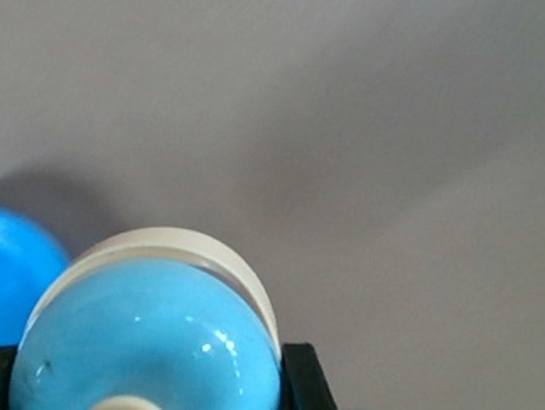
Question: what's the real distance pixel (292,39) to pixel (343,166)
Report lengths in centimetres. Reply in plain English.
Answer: roughly 5.4 cm

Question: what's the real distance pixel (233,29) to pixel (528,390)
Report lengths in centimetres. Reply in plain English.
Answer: roughly 19.3 cm

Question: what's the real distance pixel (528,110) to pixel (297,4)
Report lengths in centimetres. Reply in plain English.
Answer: roughly 10.0 cm

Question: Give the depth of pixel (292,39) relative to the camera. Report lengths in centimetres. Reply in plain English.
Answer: Its depth is about 25.4 cm.

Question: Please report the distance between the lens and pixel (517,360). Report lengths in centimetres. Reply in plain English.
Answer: Estimated at 29.1 cm.

